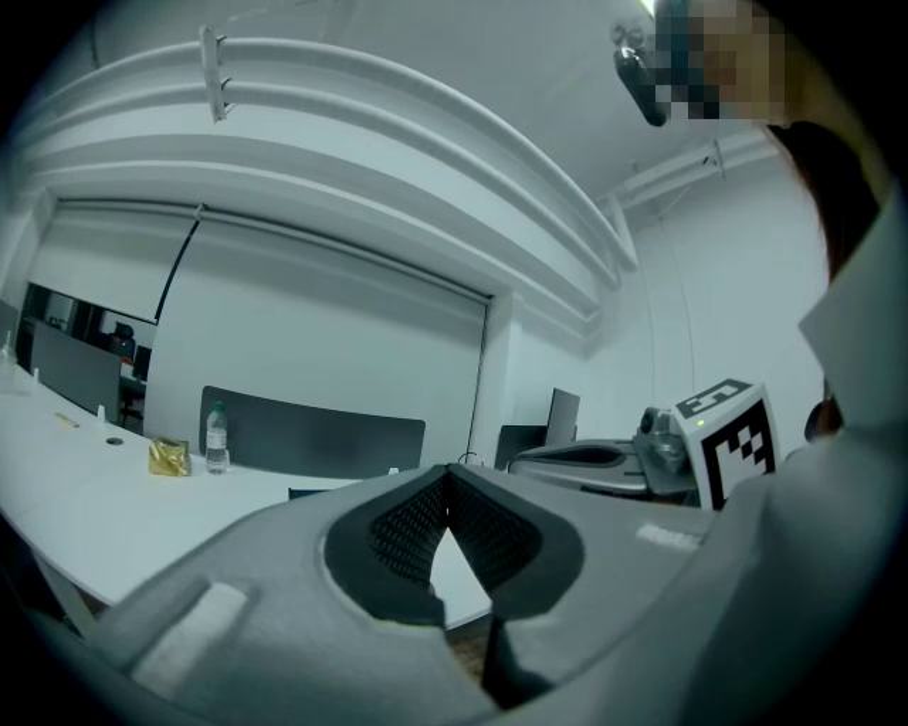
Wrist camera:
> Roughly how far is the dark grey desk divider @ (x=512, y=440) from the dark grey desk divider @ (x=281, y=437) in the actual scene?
41.1 inches
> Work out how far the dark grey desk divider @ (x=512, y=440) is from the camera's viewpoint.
42.8 inches
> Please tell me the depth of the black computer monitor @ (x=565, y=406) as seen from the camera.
42.0 inches
